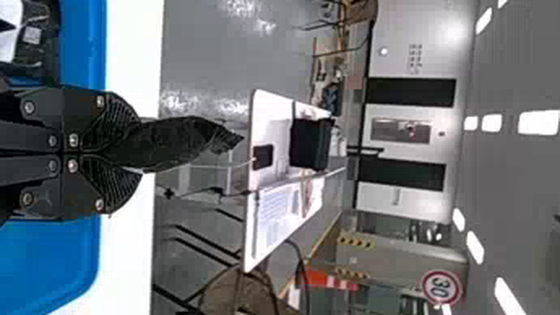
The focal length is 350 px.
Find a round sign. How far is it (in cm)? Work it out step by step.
Position in the image: (440, 283)
Edges: (441, 271), (441, 304)
Apparent span = 304 − 271 = 33 px
Physical span ≈ 42.8 cm
Distance from the camera = focal length × physical span / apparent span = 350 × 42.8 / 33 = 453.9 cm
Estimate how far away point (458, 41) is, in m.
8.045
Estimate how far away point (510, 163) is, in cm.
498.0
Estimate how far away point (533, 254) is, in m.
3.984
